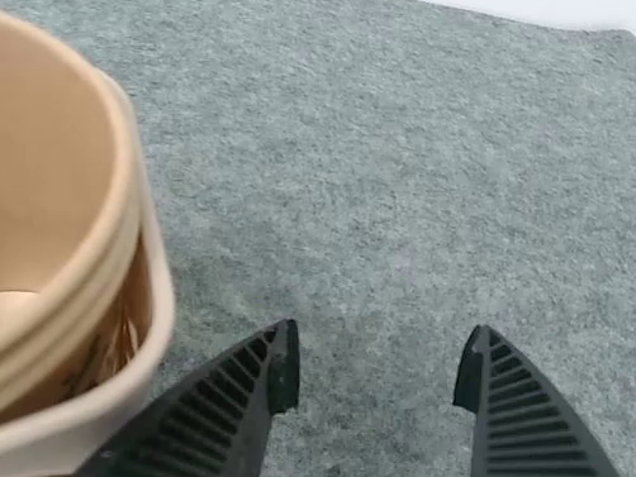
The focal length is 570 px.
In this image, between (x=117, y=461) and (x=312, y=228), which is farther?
(x=312, y=228)

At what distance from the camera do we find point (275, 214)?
0.259m

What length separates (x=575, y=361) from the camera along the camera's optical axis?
0.248 m

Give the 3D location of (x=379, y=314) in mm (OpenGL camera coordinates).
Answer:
(26, -32, -240)

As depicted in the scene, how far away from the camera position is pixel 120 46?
31.8cm

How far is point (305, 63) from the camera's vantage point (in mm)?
332

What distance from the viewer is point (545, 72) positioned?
0.380m

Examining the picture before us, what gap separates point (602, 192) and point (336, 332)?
18.8cm

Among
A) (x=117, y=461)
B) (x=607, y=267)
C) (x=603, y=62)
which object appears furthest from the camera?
(x=603, y=62)

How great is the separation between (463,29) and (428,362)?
25.7cm

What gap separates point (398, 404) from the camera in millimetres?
218

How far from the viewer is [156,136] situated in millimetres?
277

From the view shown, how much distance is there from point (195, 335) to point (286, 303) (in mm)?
38

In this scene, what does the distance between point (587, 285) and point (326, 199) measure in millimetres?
132

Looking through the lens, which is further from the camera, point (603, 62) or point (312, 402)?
point (603, 62)

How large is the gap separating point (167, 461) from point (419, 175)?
22.9 centimetres

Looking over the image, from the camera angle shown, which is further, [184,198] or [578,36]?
[578,36]

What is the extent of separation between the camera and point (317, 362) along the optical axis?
0.220m

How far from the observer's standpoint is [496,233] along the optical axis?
282 mm

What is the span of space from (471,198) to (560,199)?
54mm

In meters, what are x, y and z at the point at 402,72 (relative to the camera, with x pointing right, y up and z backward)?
(0.051, 0.101, -0.346)

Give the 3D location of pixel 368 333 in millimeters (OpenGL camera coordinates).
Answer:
(20, -38, -233)

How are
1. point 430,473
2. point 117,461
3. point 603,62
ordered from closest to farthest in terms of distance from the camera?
point 117,461 → point 430,473 → point 603,62
